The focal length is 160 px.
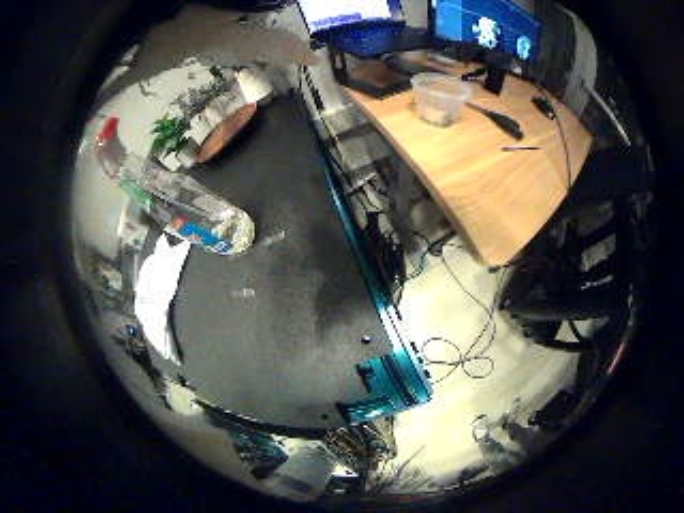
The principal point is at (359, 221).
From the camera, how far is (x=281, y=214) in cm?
22.5

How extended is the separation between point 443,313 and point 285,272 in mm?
983

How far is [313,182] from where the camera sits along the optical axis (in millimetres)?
242

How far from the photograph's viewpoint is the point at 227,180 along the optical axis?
0.942ft

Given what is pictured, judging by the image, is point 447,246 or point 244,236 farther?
point 447,246

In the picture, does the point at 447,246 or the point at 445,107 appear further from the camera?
the point at 447,246

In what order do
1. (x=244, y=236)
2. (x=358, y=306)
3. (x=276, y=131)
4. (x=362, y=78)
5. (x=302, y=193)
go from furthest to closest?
(x=362, y=78) > (x=276, y=131) > (x=302, y=193) > (x=244, y=236) > (x=358, y=306)

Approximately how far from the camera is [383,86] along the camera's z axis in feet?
1.19

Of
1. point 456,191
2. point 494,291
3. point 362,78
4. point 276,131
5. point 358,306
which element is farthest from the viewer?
point 494,291

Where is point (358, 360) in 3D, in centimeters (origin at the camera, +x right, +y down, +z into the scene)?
(-0.7, 15.5, 13.6)

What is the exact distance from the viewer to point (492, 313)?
29.47 inches

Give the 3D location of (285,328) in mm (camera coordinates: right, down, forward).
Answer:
(-97, 136, 158)

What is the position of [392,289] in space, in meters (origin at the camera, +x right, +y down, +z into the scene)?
(0.153, 0.399, 0.825)

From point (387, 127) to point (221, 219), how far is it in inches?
12.42

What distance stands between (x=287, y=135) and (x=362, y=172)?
0.84 m

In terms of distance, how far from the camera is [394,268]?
34.49 inches

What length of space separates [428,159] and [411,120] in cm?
11.5

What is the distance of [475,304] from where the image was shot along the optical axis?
0.79 m

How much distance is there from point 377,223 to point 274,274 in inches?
33.98

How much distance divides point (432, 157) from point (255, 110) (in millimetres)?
479

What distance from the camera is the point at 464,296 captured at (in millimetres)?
823

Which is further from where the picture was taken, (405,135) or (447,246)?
(447,246)

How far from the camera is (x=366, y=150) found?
0.97 meters
